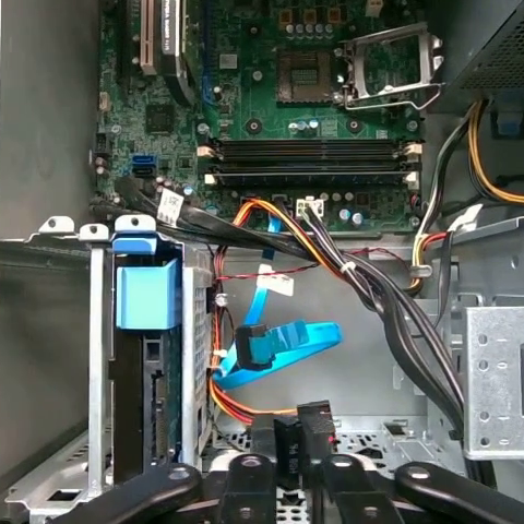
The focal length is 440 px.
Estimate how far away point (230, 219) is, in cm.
32.4
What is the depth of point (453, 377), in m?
0.212
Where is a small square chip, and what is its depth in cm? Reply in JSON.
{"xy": [159, 115], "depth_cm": 32.8}
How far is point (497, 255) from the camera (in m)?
0.214
